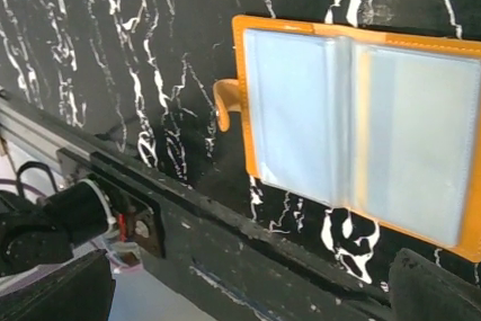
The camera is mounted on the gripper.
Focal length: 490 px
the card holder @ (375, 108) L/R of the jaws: right
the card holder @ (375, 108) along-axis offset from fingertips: 10.0 centimetres
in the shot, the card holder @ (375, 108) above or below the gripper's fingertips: above
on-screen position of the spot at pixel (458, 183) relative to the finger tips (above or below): above
